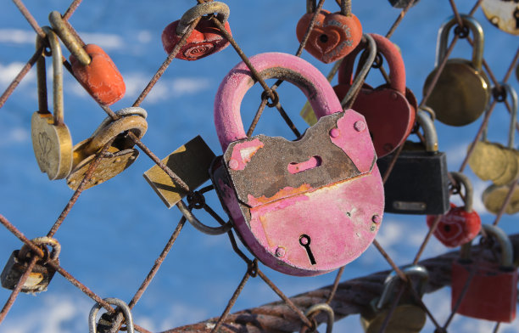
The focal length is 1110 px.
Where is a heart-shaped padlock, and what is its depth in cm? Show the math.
Location: (298, 175)
Edge pixels: (252, 58), (333, 268)
Size in pixels = √((333 − 252)² + (268 − 58)²) = 225 px
True size ≈ 12.3 cm
Depth = focal length × true size ÷ size in pixels = 1110 × 12.3 ÷ 225 = 60.7 cm
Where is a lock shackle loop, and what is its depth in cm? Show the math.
Location: (269, 70)
Edge pixels: (214, 106), (323, 76)
Size in pixels = √((323 − 214)² + (106 − 76)²) = 113 px
True size ≈ 6.3 cm
Depth = focal length × true size ÷ size in pixels = 1110 × 6.3 ÷ 113 = 61.9 cm
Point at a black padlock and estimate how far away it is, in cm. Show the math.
Location: (417, 176)
Edge pixels: (411, 213), (426, 114)
Size in pixels = √((426 − 411)² + (213 − 114)²) = 100 px
True size ≈ 6.8 cm
Depth = focal length × true size ÷ size in pixels = 1110 × 6.8 ÷ 100 = 75.5 cm
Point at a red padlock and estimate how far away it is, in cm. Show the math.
Location: (383, 100)
Edge pixels: (370, 34), (393, 150)
Size in pixels = √((393 − 370)² + (150 − 34)²) = 118 px
True size ≈ 7.4 cm
Depth = focal length × true size ÷ size in pixels = 1110 × 7.4 ÷ 118 = 69.6 cm
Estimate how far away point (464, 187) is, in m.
0.832
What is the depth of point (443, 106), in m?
0.844
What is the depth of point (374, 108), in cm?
69.4
